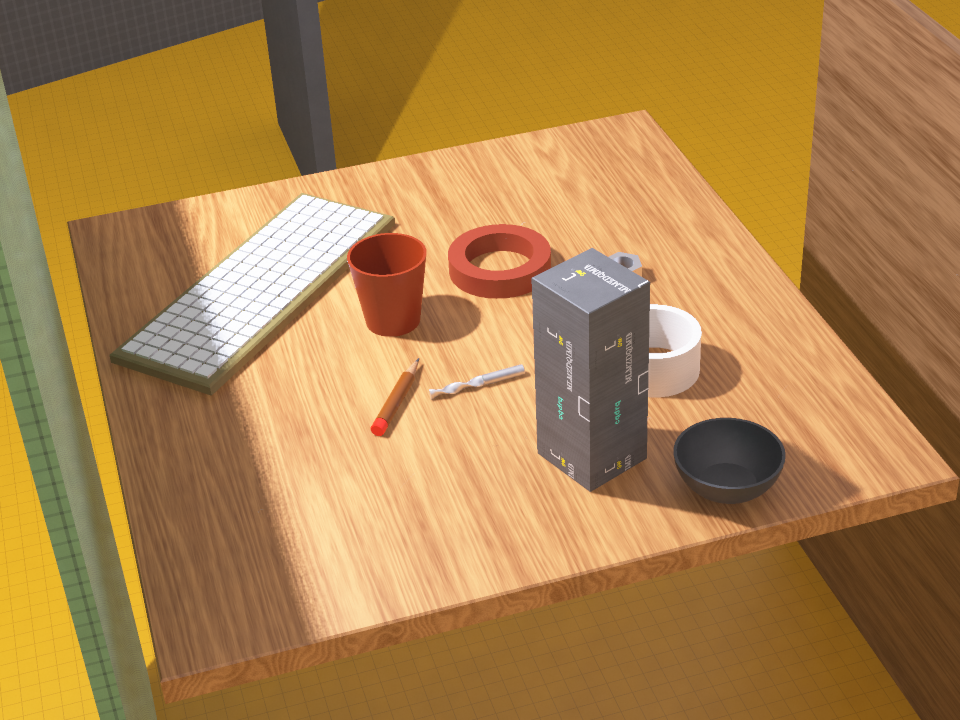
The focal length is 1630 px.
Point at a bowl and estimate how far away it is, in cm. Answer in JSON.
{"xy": [729, 459], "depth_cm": 152.5}
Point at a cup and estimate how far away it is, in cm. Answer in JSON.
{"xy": [391, 293], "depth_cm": 167.6}
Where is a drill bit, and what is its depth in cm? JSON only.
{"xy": [480, 380], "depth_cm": 163.9}
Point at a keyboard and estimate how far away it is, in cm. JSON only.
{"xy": [250, 294], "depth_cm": 176.5}
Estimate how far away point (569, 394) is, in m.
1.464
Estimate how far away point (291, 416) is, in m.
1.618
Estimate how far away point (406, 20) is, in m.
4.190
